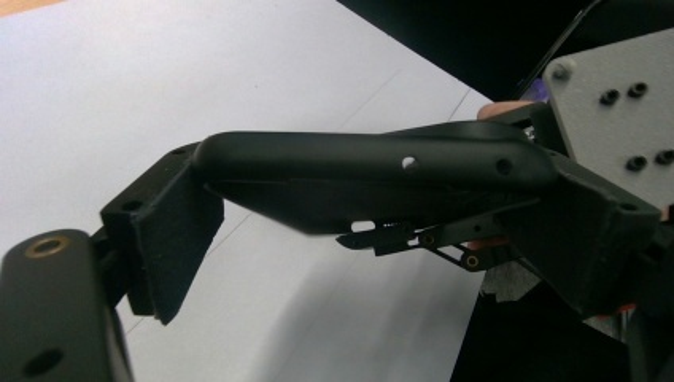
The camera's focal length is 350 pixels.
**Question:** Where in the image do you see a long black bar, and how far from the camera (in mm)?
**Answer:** (374,171), 79mm

